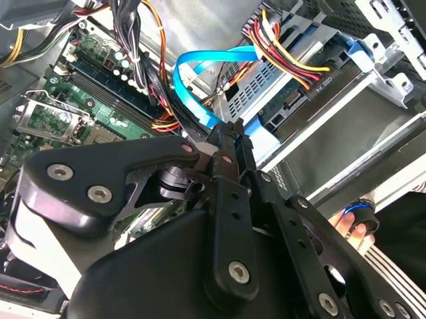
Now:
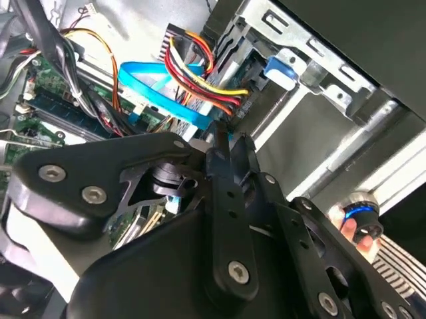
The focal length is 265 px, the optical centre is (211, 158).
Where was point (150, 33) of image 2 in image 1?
[199, 13]
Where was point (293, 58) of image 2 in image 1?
[376, 44]
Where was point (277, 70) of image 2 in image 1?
[362, 51]
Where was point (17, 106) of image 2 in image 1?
[56, 67]
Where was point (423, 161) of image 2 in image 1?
[418, 167]
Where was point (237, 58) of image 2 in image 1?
[318, 39]
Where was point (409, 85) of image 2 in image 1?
out of view
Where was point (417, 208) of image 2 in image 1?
[397, 213]
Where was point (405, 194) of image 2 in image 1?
[398, 196]
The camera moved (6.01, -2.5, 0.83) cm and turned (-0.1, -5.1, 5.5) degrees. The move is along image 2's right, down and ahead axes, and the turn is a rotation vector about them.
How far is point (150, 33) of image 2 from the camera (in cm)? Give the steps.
In image 1: (199, 13)
Lens distortion: small
Without the rotation = (199, 13) rotated by (0.1, 5.1, -5.5) degrees = (209, 13)
Parallax in x = 209 - 150 = 59 px
Pixels from centre = 209 - 211 = -2 px
Depth = (focal length * move right - pixels from centre * move ahead) / parallax = (265 * 6.01 - (-2) * 0.83) / 59 = (1592.65 - (-1.66)) / 59 = 1594.31 / 59 = 27.0 cm
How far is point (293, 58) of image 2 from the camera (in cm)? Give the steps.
In image 1: (376, 44)
Lens distortion: small
Without the rotation = (376, 44) rotated by (0.1, 5.1, -5.5) degrees = (398, 19)
Parallax in x = 398 - 293 = 105 px
Pixels from centre = 398 - 211 = 187 px
Depth = (focal length * move right - pixels from centre * move ahead) / parallax = (265 * 6.01 - 187 * 0.83) / 105 = (1592.65 - 155.21) / 105 = 1437.44 / 105 = 13.7 cm
